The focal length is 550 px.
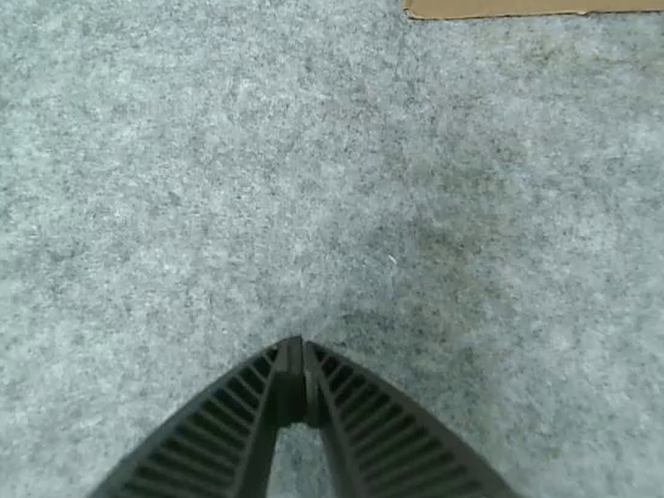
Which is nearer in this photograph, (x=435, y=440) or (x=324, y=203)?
(x=435, y=440)

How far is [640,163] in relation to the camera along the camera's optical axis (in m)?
0.158

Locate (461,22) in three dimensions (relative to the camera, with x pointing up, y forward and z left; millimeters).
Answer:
(60, 149, -35)

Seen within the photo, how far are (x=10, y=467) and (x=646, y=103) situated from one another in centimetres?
18.5

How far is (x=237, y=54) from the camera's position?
5.36 inches

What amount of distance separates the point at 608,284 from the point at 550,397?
3.4cm

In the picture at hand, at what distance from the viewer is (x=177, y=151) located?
0.130 m

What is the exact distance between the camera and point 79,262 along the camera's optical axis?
0.122m

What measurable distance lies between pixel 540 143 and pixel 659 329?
0.057 m

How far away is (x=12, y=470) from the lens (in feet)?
0.372

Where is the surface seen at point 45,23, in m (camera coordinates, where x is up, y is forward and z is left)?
(0.052, 0.128, 0.066)

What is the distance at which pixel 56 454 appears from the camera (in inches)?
4.54

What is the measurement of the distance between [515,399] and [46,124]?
0.127m

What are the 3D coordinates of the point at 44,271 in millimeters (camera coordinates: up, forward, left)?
(-5, 120, 62)

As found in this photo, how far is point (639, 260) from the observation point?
0.148m

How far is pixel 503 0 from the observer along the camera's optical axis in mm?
146

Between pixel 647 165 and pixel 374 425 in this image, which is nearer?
pixel 374 425

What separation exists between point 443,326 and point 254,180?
0.192 feet

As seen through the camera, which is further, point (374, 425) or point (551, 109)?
point (551, 109)

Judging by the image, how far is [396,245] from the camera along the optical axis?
13.7 cm

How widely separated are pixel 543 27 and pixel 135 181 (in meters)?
0.116
